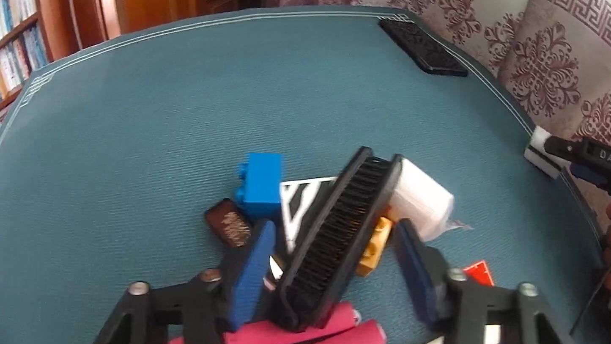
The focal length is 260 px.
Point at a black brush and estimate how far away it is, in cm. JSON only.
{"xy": [338, 241], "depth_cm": 10.9}
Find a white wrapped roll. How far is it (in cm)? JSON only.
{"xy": [421, 201], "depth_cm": 13.1}
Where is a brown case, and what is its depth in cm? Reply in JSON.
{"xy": [228, 222], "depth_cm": 12.5}
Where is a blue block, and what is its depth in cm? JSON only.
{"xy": [262, 184], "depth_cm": 13.0}
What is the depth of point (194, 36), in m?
0.288
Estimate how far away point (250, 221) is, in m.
0.131
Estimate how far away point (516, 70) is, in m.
0.294
